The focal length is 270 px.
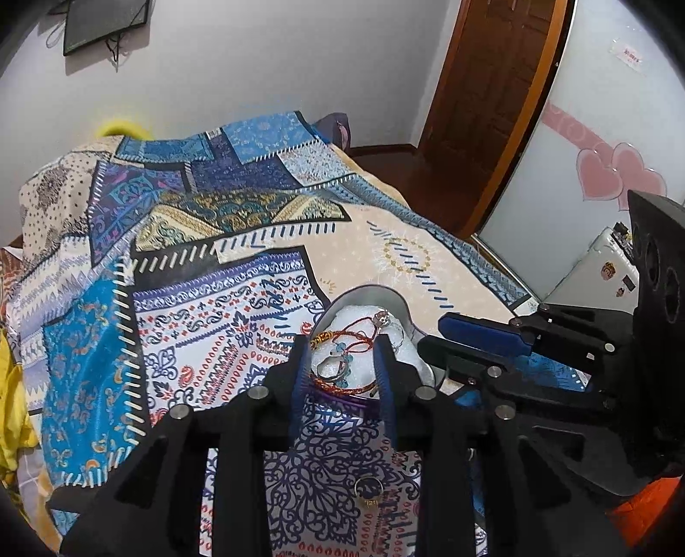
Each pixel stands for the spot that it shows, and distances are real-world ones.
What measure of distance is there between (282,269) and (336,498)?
0.636 feet

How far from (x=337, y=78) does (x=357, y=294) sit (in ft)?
5.079

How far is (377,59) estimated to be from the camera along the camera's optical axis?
1228 millimetres

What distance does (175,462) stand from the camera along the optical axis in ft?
0.148

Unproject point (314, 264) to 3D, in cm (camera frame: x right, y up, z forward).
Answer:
(-2.7, 1.4, 25.9)

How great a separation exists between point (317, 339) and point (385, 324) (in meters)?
0.055

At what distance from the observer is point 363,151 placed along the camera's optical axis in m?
1.817

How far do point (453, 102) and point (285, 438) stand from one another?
2.114 m

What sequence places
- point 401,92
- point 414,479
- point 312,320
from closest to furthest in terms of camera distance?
point 414,479 → point 312,320 → point 401,92

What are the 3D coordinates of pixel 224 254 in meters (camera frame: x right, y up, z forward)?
(-0.108, 0.022, 0.226)

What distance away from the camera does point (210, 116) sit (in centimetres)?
100.0

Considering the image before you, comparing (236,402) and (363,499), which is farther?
(363,499)

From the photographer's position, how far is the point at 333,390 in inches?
5.97

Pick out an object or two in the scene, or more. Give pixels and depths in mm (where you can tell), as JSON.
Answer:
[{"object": "brown door", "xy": [485, 105], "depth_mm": 1300}, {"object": "heart-shaped purple tin", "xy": [372, 292], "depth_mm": 214}, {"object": "red thread bracelet", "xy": [357, 332]}, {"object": "patchwork spread", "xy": [221, 308], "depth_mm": 199}, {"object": "gold bangle", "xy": [370, 502]}]

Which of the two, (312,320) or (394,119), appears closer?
(312,320)

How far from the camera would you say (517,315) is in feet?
0.793

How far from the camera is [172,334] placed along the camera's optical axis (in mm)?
179

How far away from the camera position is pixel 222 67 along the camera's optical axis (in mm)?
841
